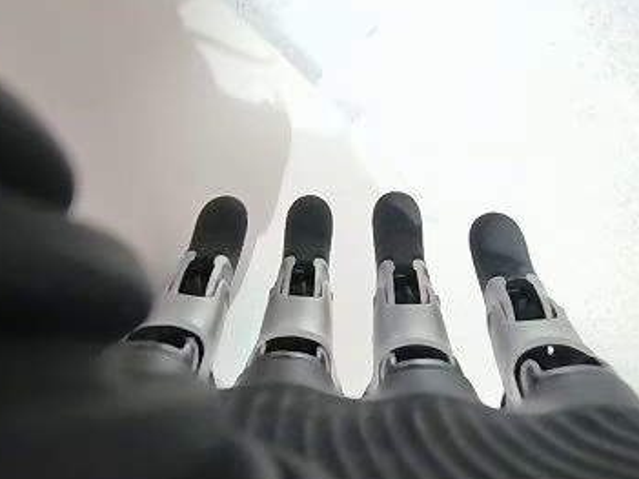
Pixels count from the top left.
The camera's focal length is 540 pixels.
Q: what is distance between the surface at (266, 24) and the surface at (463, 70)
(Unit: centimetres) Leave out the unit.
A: 21.1
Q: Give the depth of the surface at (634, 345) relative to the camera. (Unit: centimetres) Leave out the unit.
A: 72.1
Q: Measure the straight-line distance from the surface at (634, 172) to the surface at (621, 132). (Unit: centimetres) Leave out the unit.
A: 5.3
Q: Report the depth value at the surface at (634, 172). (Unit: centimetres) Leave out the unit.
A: 62.3
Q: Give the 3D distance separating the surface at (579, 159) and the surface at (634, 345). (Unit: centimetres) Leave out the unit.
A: 27.7
